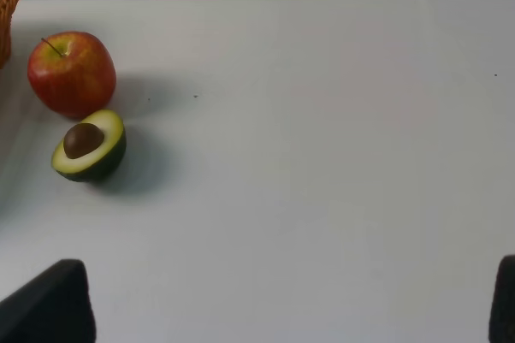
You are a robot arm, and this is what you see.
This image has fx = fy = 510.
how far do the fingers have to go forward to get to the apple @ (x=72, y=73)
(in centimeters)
37.9 centimeters in the pointing direction.
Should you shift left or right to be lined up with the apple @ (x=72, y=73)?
Left.
